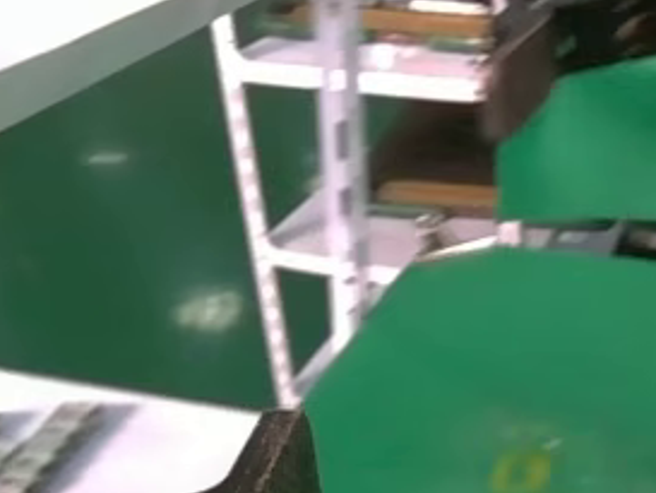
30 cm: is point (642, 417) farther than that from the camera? yes
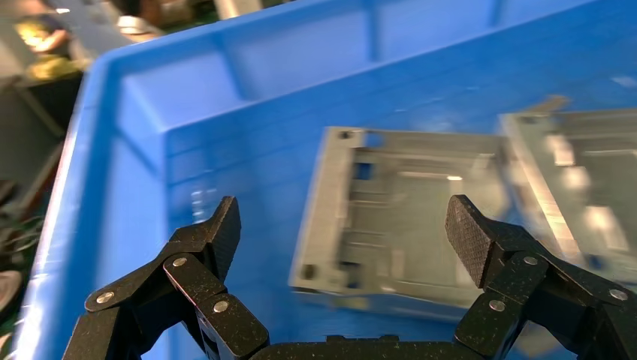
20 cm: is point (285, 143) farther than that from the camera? yes
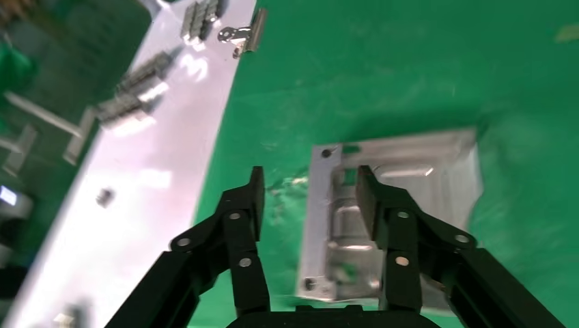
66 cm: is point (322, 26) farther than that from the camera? no
